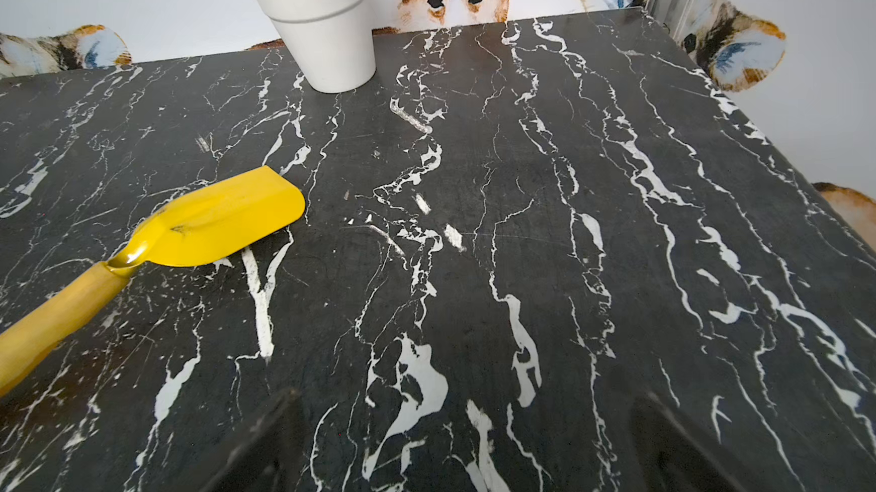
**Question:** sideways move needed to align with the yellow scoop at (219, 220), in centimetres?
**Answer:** 15.0 cm left

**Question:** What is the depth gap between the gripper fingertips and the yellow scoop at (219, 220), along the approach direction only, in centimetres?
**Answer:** ~11.4 cm

